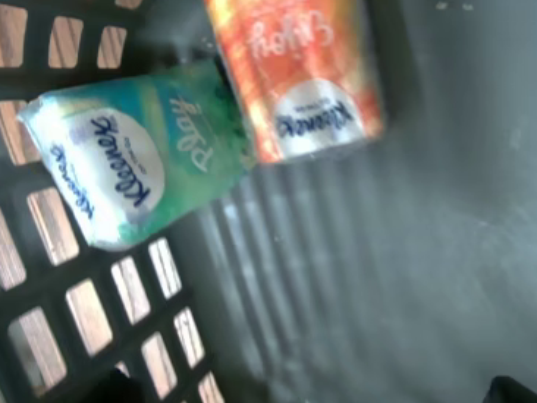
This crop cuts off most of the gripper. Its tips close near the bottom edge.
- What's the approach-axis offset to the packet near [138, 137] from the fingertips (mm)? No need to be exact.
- 83 mm or so.
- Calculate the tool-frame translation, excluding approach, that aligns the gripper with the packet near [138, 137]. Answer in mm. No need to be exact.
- It's 56 mm left and 30 mm up.
